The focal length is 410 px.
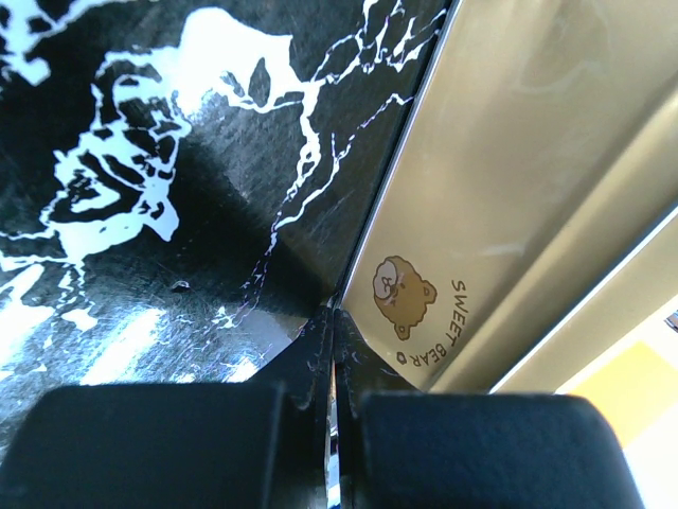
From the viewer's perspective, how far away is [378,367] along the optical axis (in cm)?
9.0

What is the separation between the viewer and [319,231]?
113 mm

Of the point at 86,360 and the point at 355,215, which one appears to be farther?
the point at 355,215

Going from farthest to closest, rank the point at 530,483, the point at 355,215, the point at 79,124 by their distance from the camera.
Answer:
the point at 355,215
the point at 79,124
the point at 530,483

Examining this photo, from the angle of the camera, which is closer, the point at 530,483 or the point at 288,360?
the point at 530,483

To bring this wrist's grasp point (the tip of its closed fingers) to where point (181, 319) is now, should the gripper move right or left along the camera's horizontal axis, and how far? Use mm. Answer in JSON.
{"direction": "left", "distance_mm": 37}

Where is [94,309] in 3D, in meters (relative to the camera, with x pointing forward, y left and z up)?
(0.081, 0.049, -0.010)

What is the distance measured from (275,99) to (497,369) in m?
0.082

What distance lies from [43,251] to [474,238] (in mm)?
86

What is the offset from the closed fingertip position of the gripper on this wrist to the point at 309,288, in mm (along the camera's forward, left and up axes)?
(-16, 8, 9)

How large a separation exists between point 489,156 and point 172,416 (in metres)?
0.080

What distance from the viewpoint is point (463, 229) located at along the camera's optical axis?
99 millimetres

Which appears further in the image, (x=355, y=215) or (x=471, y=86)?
(x=355, y=215)

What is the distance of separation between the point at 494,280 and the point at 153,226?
0.246 feet

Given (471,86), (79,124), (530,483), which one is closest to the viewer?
(530,483)

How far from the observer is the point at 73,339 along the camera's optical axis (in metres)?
0.083

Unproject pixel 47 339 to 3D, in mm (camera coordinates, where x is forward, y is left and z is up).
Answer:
(79, 56, -16)

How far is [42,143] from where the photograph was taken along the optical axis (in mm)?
55

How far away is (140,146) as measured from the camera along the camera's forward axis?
64 millimetres

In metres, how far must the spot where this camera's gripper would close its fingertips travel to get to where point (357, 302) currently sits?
0.013

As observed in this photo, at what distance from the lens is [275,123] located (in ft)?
0.256

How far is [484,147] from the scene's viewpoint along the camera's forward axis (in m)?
0.090

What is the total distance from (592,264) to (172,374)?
108 mm

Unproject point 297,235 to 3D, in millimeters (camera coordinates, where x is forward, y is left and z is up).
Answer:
(108, 11, 6)

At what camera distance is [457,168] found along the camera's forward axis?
0.096 m

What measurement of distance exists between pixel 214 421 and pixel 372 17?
0.236 ft
